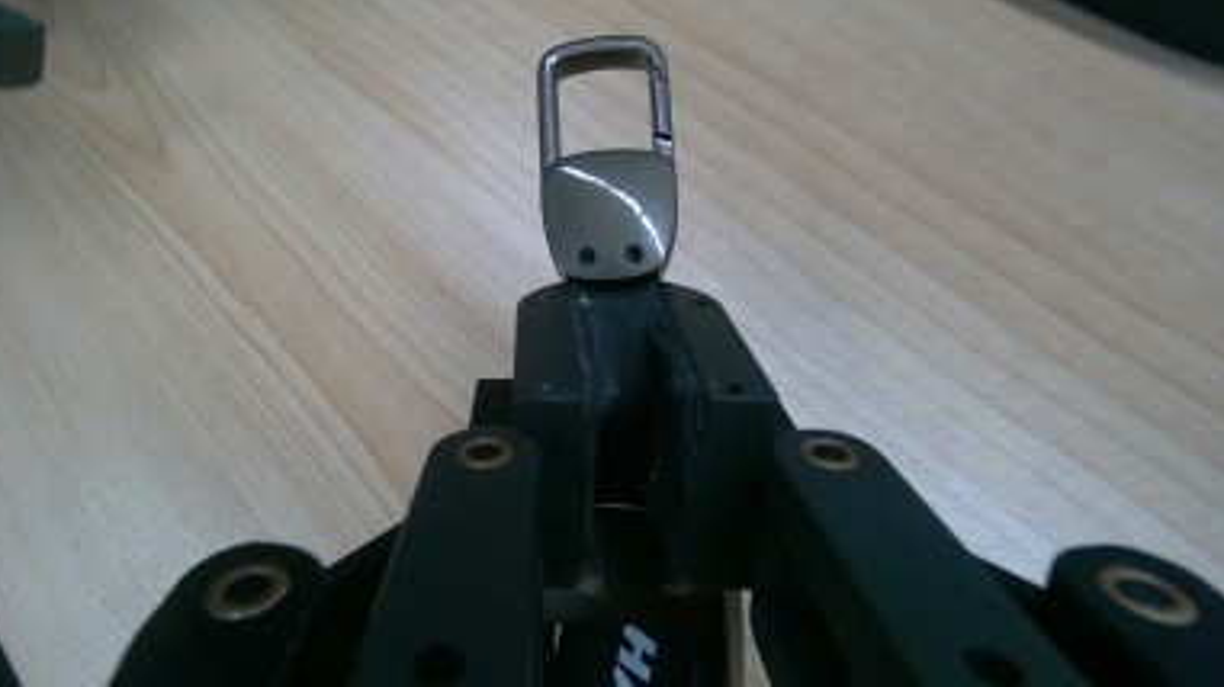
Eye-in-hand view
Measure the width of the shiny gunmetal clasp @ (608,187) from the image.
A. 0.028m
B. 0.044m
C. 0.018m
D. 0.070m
C
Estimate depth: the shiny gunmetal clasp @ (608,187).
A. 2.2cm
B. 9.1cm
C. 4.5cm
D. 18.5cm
B
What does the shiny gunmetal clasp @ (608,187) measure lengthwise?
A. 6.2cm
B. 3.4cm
B
